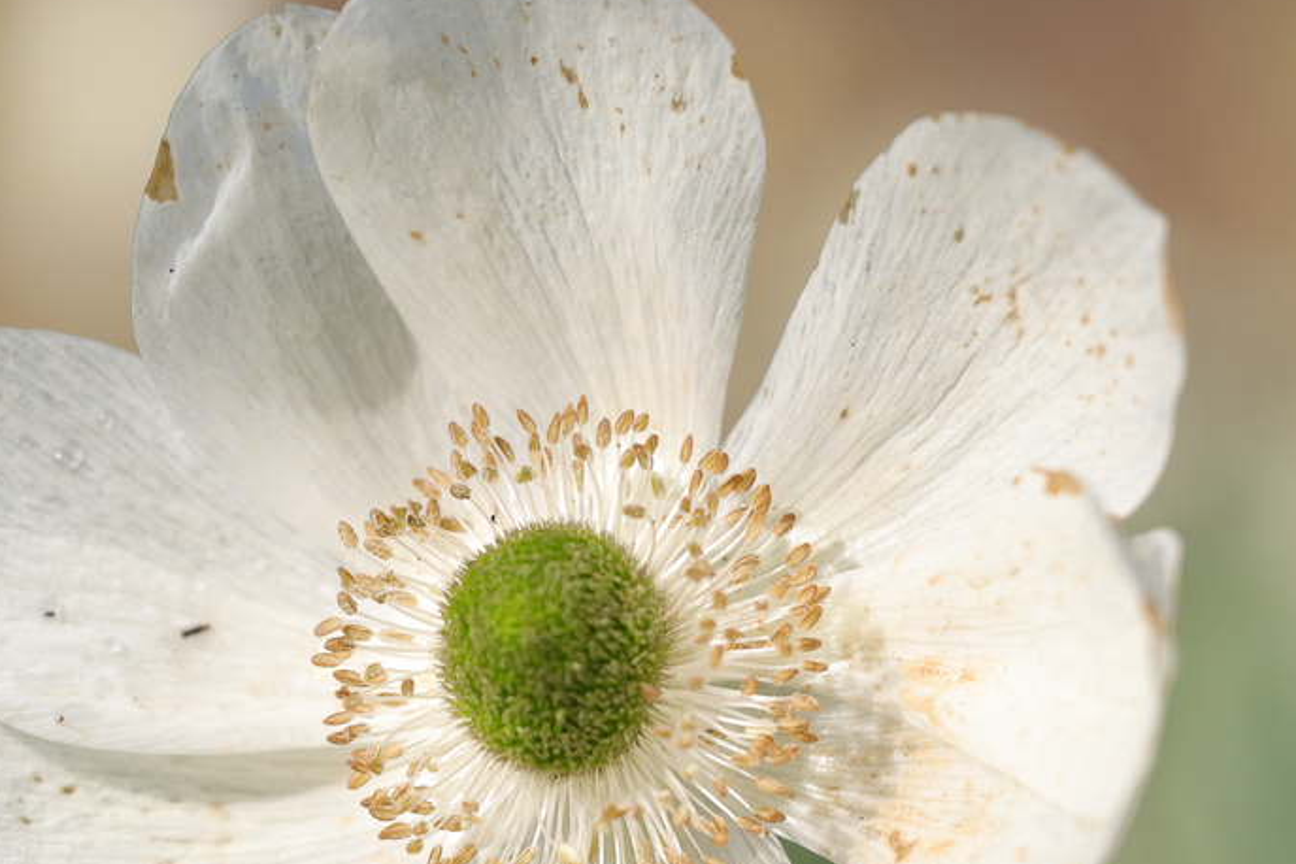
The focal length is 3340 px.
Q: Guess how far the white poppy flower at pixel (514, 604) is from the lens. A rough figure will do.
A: Approximately 7 inches.
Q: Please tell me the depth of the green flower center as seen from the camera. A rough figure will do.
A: I'd estimate 7 inches.
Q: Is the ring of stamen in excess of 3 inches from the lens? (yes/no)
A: yes
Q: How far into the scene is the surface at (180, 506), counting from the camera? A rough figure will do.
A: 7 inches from the camera.
